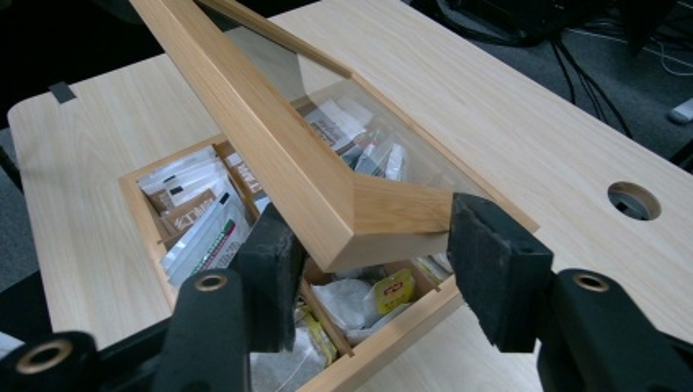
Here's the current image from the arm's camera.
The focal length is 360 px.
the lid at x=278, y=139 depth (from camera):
86 millimetres.
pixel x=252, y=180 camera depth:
318 millimetres.
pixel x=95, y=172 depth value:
390 millimetres.
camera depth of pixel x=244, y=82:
105 millimetres.
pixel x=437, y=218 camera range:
116 millimetres.
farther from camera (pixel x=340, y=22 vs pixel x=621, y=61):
Pixel x=621, y=61.
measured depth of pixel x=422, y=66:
504 millimetres.
